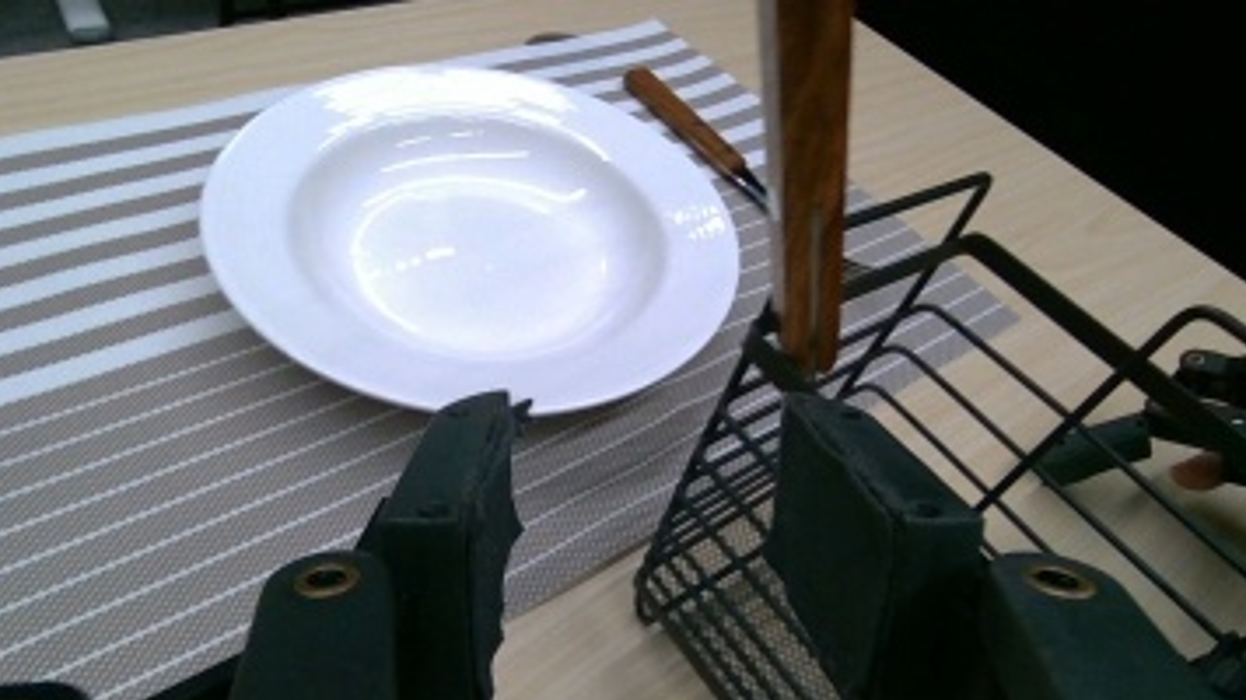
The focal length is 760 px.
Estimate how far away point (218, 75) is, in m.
0.388
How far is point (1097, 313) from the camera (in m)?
0.387
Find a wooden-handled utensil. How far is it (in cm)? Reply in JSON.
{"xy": [810, 173], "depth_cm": 11.0}
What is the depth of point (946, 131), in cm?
47.8
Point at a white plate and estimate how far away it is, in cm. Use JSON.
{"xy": [467, 225], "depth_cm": 33.6}
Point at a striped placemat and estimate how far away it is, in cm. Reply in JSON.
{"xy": [36, 456], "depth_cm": 24.6}
